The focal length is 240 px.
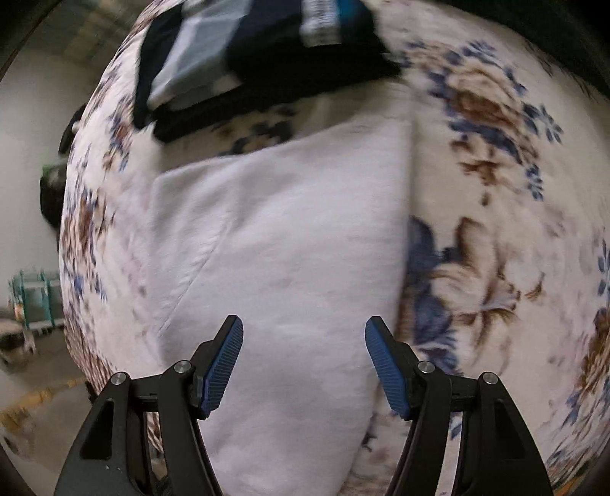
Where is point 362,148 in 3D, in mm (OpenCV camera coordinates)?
(55, -98, 189)

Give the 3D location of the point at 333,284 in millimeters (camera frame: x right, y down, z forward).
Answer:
(25, 21, 186)

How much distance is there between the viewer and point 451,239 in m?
0.19

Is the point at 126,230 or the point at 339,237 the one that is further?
the point at 126,230

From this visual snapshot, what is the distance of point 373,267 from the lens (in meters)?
0.18

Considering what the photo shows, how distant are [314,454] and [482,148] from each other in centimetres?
38.4

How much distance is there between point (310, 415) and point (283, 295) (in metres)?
0.13

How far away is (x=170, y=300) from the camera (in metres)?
0.21

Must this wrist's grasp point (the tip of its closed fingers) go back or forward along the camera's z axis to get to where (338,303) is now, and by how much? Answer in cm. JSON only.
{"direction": "forward", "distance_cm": 5.5}

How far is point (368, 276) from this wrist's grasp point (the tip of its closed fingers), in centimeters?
7.7

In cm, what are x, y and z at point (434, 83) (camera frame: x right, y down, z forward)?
(14.6, -19.3, 17.3)

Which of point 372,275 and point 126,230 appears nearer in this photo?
point 372,275

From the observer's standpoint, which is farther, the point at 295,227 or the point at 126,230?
the point at 126,230

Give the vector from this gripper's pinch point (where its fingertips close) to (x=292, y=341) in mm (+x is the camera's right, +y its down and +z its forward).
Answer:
(-9, 34, 61)

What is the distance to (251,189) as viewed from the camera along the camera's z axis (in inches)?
8.12

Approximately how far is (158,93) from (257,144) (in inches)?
5.70

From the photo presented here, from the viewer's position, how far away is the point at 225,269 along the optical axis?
20.2cm

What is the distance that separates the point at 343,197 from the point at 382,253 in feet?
0.19

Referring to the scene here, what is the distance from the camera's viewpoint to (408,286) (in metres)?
0.20

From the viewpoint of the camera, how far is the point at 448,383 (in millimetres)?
61

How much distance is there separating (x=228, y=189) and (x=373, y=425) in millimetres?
291

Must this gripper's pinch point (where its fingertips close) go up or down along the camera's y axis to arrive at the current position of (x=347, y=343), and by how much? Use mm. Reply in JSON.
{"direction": "down", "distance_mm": 33}

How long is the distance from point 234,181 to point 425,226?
0.607 feet

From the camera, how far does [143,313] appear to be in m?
0.30

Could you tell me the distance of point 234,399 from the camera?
0.22m
